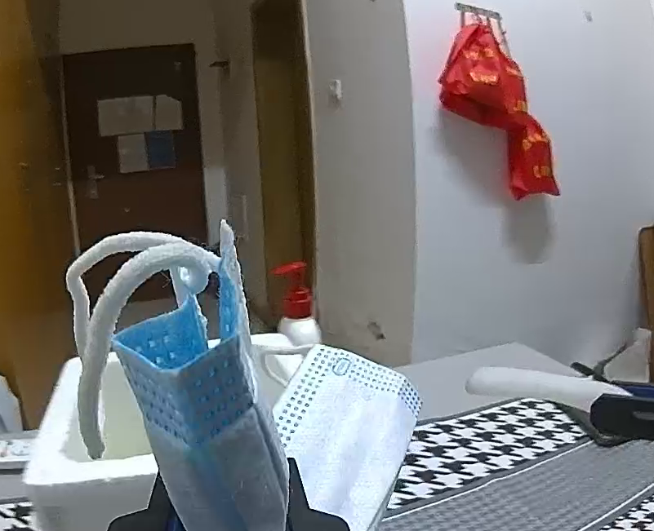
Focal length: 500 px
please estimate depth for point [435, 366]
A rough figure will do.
The depth is 0.7 m.

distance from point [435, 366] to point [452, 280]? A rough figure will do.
Close to 1.0 m.

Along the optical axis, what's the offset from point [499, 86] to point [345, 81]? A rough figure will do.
by 0.4 m

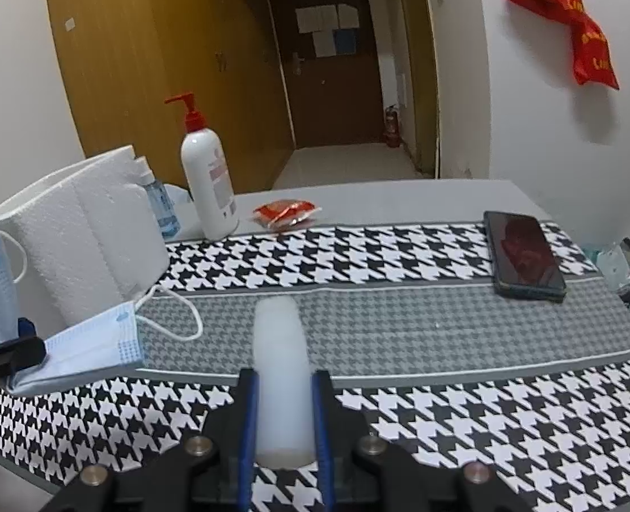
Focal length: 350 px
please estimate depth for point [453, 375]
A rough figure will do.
The depth is 0.2 m.

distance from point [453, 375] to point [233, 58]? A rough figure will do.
Close to 2.4 m.

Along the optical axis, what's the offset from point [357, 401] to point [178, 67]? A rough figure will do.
by 1.1 m

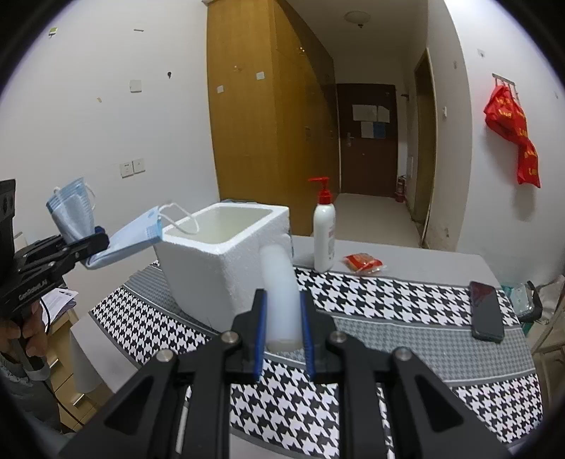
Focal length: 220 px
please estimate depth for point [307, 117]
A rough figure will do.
The depth is 1.9 m.

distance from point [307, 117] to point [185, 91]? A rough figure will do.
Close to 1.2 m.

